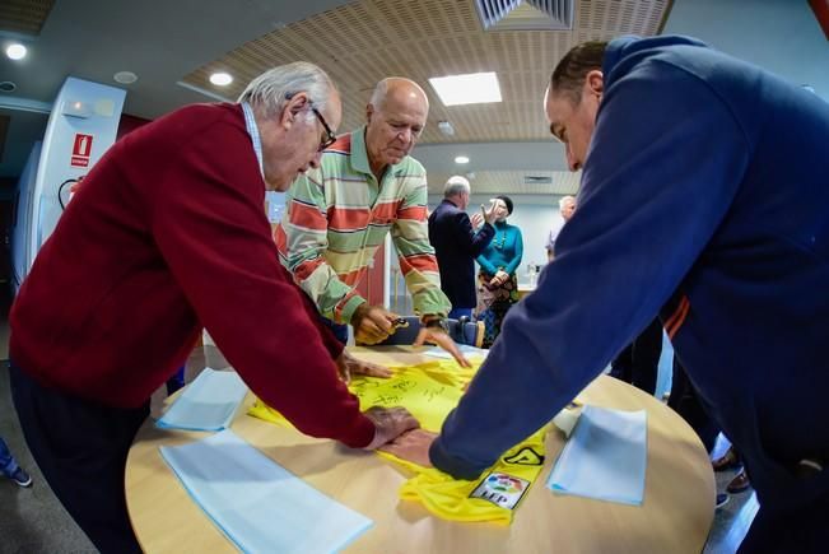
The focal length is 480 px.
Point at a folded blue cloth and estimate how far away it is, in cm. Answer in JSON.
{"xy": [604, 457], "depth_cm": 86.3}
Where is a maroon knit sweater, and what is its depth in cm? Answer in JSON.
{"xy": [178, 280], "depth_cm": 74.3}
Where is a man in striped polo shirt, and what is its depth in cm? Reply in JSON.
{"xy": [364, 218], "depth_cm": 162.5}
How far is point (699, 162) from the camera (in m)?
0.506
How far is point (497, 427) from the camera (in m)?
0.577
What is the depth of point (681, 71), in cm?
52.5
